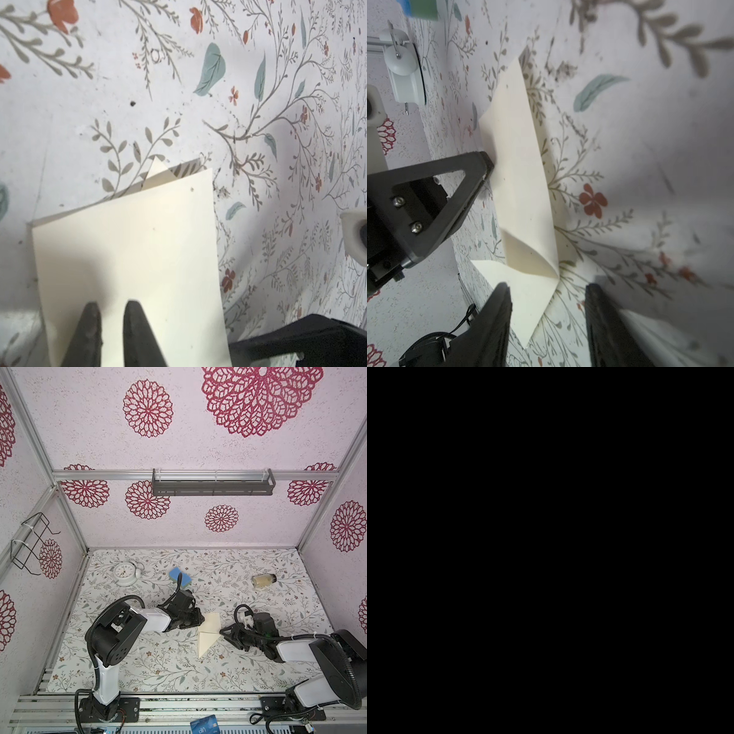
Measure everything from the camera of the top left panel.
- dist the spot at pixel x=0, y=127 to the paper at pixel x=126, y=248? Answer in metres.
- about 0.065 m
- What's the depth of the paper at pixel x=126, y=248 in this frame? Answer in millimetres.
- about 112 mm
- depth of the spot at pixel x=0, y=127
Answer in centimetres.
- about 6.8 cm
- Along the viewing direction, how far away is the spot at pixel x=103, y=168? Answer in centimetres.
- about 10.0 cm
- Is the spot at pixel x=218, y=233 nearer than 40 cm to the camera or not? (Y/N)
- Y
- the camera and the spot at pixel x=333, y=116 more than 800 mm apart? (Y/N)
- N
